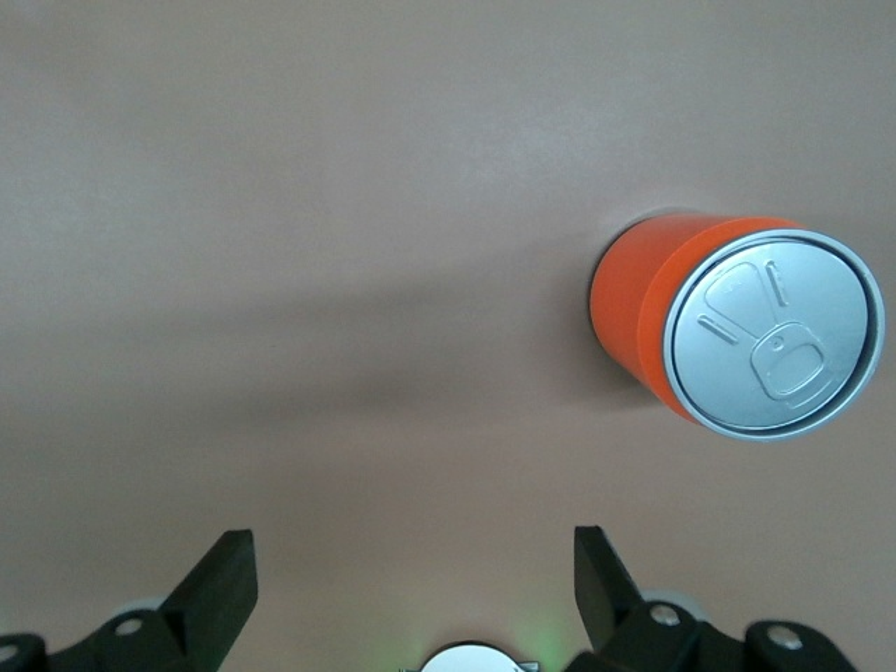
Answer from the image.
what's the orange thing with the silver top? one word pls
Can
How far must I push the gripper forward so the fingertips line up with the can at x=735, y=336? Report lengths in centimeters.
About 24.3 centimetres.
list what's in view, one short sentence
An orange can with a silver lid on a plain greyish-beige surface, two black gripper fingers, and part of a white rounded object at the bottom edge.
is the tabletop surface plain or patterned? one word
Plain
What's the lateral misalignment of the can at x=735, y=336 relative to the jaws? Report lengths in centimeters.
Right: 22.6 centimetres.
